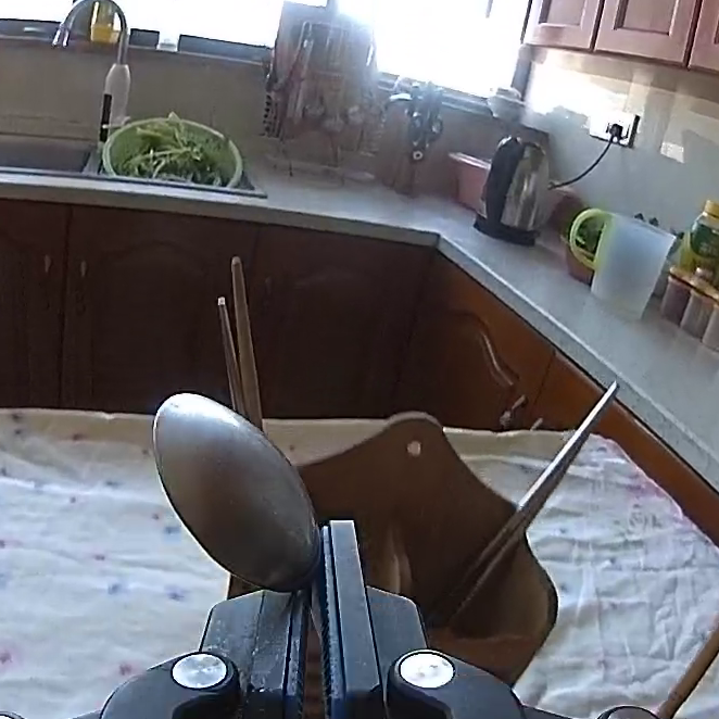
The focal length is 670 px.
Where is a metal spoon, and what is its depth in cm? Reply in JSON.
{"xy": [238, 493], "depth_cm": 9.6}
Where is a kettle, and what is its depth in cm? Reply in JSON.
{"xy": [515, 185], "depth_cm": 136.4}
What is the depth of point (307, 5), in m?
1.482
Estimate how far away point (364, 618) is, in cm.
8.7
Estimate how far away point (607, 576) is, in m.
0.508
